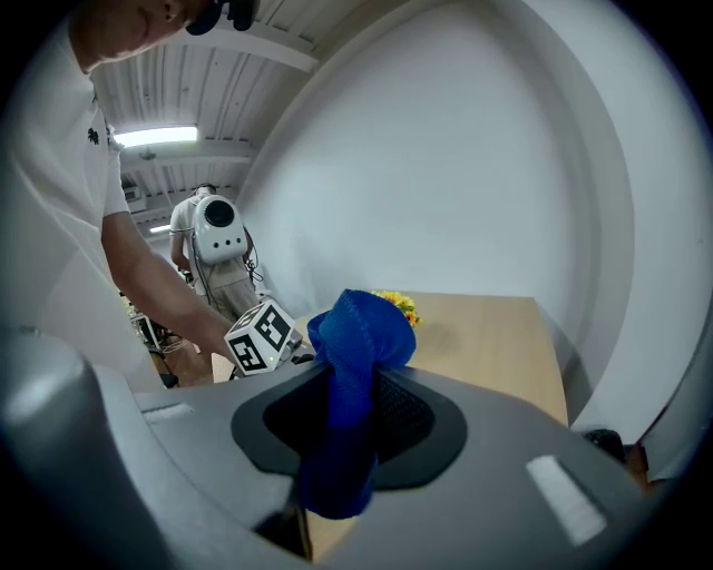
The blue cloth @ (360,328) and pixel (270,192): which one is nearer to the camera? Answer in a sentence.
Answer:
That's the blue cloth @ (360,328).
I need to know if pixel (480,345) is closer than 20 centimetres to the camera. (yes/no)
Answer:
No
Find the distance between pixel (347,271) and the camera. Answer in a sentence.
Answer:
I'd say 122.7 centimetres.
